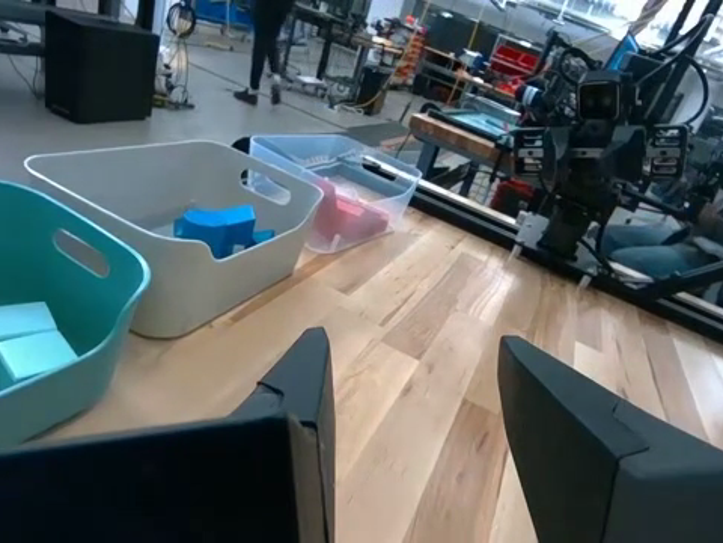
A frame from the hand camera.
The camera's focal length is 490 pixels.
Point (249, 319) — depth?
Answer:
0.386 m
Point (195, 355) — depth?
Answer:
0.334 m
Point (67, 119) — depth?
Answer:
2.915 m
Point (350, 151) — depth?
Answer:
0.744 m
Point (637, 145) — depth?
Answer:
0.516 m
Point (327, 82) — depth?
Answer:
4.401 m
